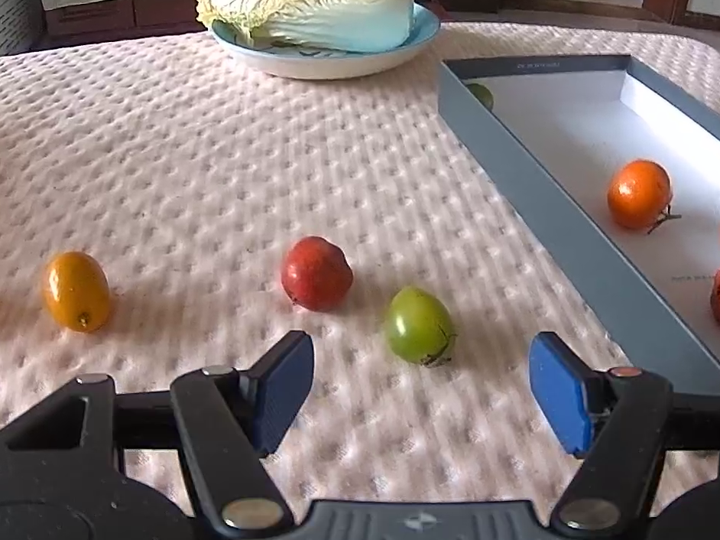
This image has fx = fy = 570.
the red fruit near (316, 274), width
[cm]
Around 3.1 centimeters, I'd say.
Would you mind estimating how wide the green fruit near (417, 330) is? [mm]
About 29 millimeters, judging by the image.
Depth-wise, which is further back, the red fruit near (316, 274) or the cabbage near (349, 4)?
That would be the cabbage.
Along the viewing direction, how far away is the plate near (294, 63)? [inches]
It's 16.5 inches away.
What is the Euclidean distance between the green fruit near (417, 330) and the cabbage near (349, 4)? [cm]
Close to 31.8 centimeters.
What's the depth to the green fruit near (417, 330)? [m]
Depth: 0.222 meters.
